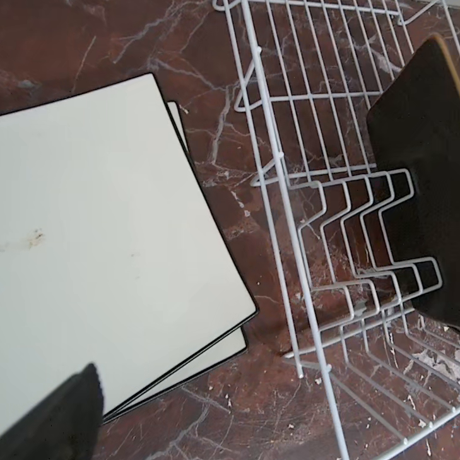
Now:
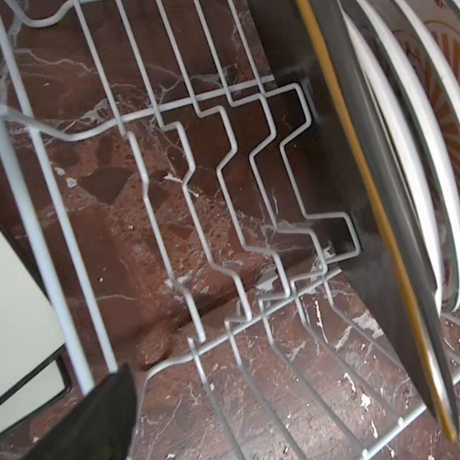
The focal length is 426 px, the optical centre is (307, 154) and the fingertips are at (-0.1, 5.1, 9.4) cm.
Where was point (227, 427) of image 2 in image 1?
[330, 413]
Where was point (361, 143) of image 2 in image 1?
out of view
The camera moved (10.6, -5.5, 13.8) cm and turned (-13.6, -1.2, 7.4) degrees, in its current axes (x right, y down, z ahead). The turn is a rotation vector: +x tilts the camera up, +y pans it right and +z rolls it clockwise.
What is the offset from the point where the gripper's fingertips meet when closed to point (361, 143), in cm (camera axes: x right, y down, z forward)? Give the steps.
Match in image 1: out of view, so can't triangulate
Depth by eye ~ 12.2 cm
Right of the camera = (x - centre x) * depth / focal length = (361 - 307) * 12.2 / 426 = 1.5 cm
Down from the camera = (y - centre y) * depth / focal length = (143 - 154) * 12.2 / 426 = -0.3 cm
From the fingertips = (right, down, depth) - fingertips = (1.5, -0.3, 12.2) - (-0.1, 5.1, 9.4) = (1.6, -5.4, 2.8) cm
Between the fingers? no
